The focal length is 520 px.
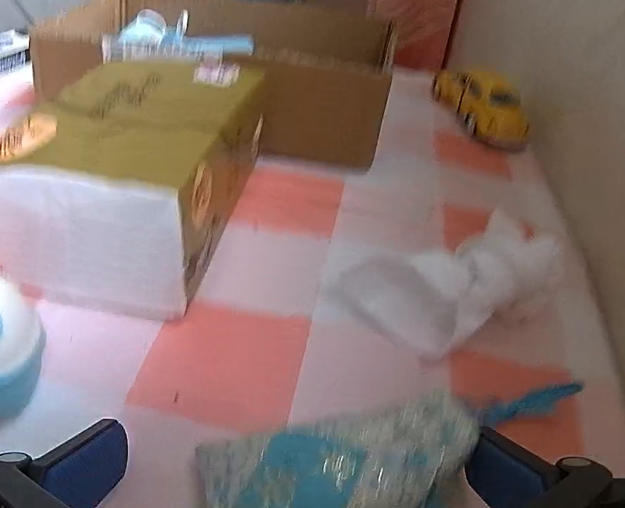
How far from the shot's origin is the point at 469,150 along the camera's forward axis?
36.0cm

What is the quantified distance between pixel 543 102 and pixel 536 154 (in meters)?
0.046

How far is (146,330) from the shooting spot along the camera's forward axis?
19.1 centimetres

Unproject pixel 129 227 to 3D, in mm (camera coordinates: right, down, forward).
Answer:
(-62, -10, 172)

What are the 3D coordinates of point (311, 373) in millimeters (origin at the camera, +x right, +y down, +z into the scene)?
(0, 43, 184)

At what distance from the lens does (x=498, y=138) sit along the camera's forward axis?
0.370 meters

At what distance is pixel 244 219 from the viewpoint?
257mm

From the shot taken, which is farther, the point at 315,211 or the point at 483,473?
the point at 315,211

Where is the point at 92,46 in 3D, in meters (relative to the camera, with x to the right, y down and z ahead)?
(-0.129, -0.126, 0.277)

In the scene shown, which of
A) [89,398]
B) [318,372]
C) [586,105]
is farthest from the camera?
[586,105]

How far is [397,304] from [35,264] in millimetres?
143

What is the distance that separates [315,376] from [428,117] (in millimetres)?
280

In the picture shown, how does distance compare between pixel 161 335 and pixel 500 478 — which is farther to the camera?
pixel 161 335

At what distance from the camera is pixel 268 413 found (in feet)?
0.554

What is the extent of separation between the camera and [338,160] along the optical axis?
0.997ft

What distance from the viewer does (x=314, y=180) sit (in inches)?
11.60

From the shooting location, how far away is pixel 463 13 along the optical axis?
766 millimetres

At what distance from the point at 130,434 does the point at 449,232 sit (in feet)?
0.608

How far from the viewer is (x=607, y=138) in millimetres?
266

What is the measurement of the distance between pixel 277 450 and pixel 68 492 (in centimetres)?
5.6

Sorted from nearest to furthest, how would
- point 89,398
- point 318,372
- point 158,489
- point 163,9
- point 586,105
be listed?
point 158,489 → point 89,398 → point 318,372 → point 586,105 → point 163,9

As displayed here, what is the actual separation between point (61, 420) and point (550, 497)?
148 millimetres

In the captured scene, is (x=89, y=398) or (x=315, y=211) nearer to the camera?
(x=89, y=398)
